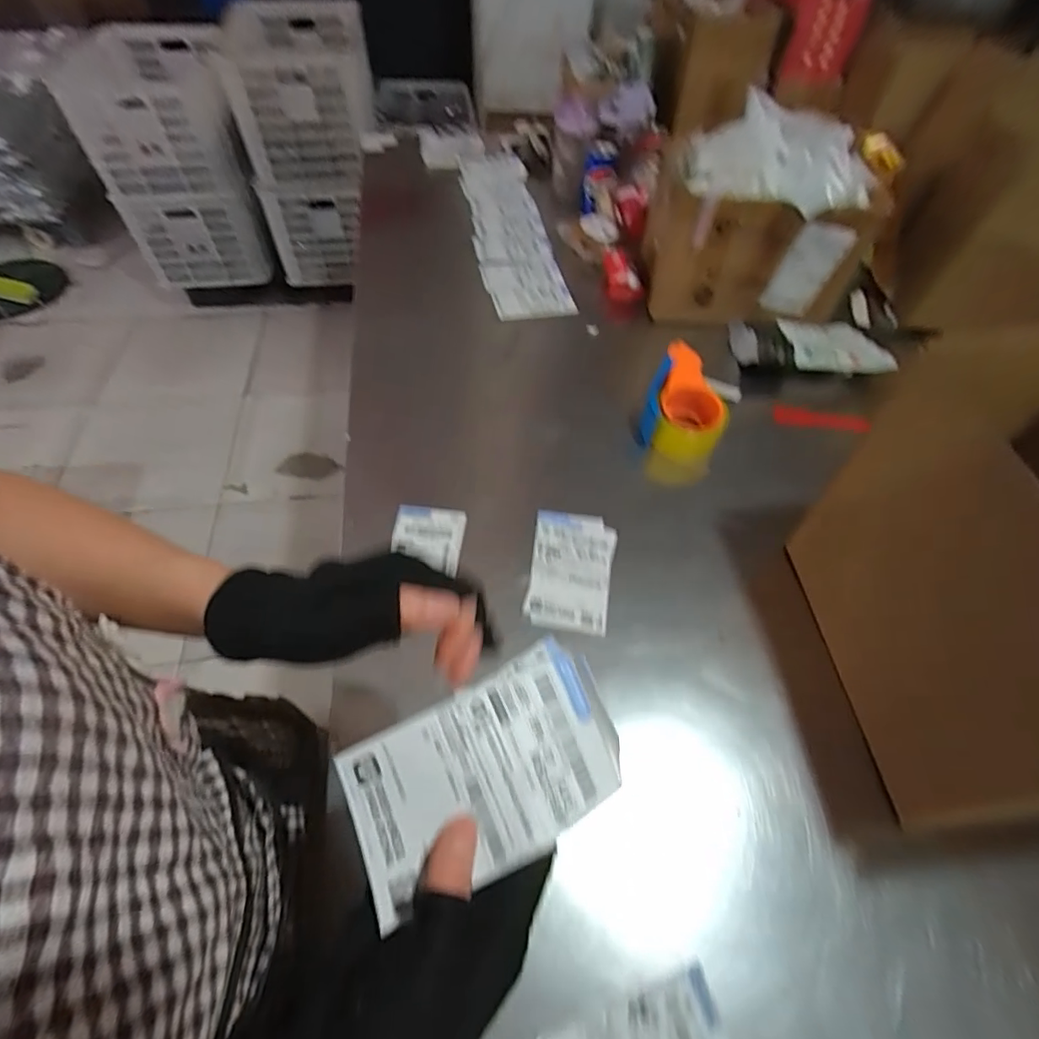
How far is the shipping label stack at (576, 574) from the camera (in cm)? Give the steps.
Opposite edges: (577, 514), (562, 630)
Actual size ≈ 12.9 cm
Size in pixels = sqrt((577 - 562)^2 + (630 - 514)^2) = 117 px
Focal length ≈ 530 px
Distance from the camera = focal length * actual size / size in pixels = 530 * 12.9 / 117 = 58.4 cm
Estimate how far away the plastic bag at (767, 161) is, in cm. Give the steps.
Opposite edges: (687, 143), (875, 181)
Actual size ≈ 25.7 cm
Size in pixels = sqrt((875 - 687)^2 + (181 - 143)^2) = 192 px
Distance from the camera = focal length * actual size / size in pixels = 530 * 25.7 / 192 = 70.9 cm
